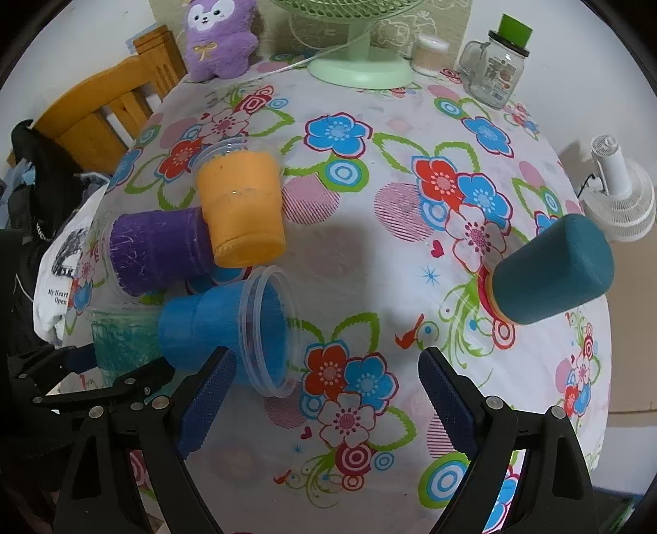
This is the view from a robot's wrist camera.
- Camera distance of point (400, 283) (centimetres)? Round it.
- About 19 centimetres
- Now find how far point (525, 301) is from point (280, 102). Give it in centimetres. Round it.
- About 35 centimetres
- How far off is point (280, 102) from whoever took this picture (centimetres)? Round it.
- About 27 centimetres
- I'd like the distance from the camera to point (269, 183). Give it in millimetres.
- About 164 millimetres
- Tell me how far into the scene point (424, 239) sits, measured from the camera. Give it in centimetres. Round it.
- About 20 centimetres
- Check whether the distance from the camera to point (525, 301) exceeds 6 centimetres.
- Yes
